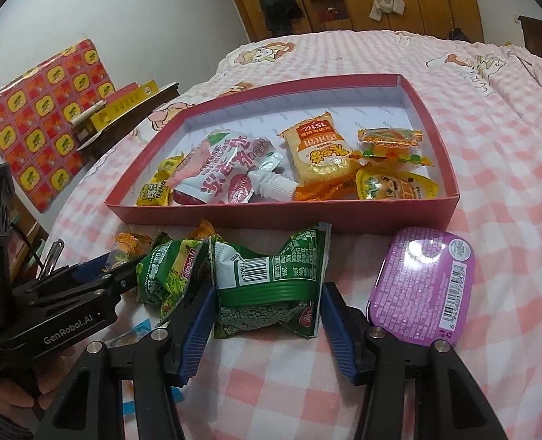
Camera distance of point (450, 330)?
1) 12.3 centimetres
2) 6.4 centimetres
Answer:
2
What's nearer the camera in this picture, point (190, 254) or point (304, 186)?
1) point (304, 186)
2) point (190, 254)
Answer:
2
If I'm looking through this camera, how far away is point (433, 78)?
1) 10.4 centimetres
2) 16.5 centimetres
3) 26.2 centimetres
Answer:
3
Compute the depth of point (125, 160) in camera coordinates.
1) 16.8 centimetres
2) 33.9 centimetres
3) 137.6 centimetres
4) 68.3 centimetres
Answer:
2
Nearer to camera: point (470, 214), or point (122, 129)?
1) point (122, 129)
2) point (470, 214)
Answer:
2
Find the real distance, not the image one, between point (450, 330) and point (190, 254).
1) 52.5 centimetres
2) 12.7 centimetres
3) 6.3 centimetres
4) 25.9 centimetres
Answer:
2
